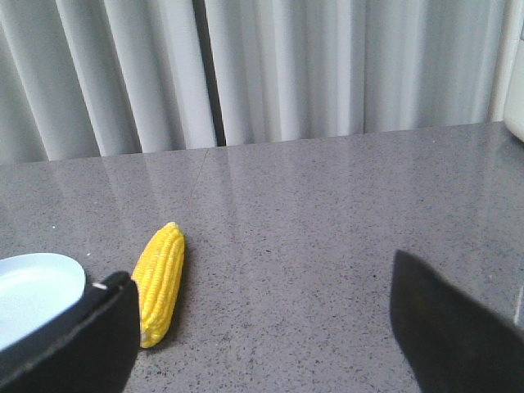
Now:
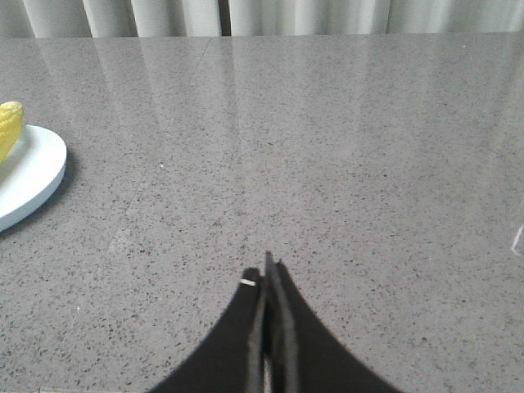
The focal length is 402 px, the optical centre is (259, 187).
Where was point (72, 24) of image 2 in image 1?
[82, 146]
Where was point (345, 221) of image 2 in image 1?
[343, 326]
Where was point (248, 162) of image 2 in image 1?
[250, 271]
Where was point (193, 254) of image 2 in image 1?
[206, 372]
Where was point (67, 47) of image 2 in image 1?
[79, 168]
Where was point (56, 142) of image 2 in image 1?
[75, 268]
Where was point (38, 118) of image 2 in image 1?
[56, 242]
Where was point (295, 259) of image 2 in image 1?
[300, 370]
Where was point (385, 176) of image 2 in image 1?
[374, 277]
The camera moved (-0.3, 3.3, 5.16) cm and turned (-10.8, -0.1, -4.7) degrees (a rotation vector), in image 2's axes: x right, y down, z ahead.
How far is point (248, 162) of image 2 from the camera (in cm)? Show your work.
Match in image 1: (250, 271)
Lens distortion: small
Without the rotation = (250, 271) rotated by (10.8, 0.1, 4.7) degrees = (247, 193)
Shift in y = 193 - 162 = 31 px
Pixels from centre = 193 - 187 = 6 px
Depth = (focal length * move down - pixels from centre * move ahead) / shift = (402 * 3.3 - 6 * 5.16) / 31 = (1326.6 - 30.96) / 31 = 1295.64 / 31 = 41.8 cm
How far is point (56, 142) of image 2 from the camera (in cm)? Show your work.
Match in image 1: (75, 268)
Lens distortion: small
Without the rotation = (75, 268) rotated by (10.8, 0.1, 4.7) degrees = (76, 176)
Shift in y = 176 - 142 = 34 px
Pixels from centre = 176 - 187 = -11 px
Depth = (focal length * move down - pixels from centre * move ahead) / shift = (402 * 3.3 - (-11) * 5.16) / 34 = (1326.6 - (-56.76)) / 34 = 1383.36 / 34 = 40.7 cm
